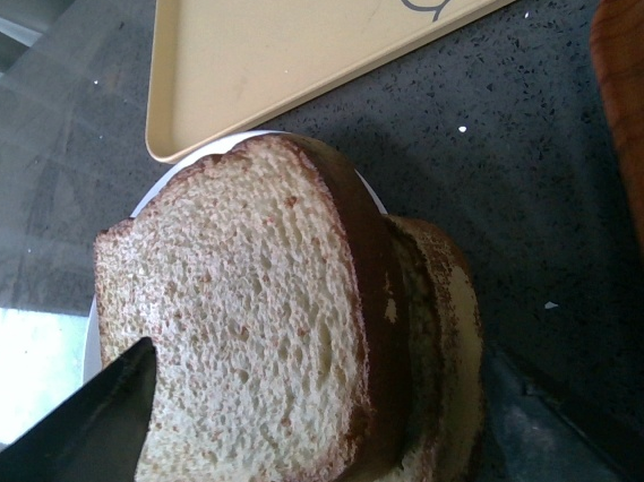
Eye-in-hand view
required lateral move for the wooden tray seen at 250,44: left
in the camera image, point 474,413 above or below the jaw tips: below
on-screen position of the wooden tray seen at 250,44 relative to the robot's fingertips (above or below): above
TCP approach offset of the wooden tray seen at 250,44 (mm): 224
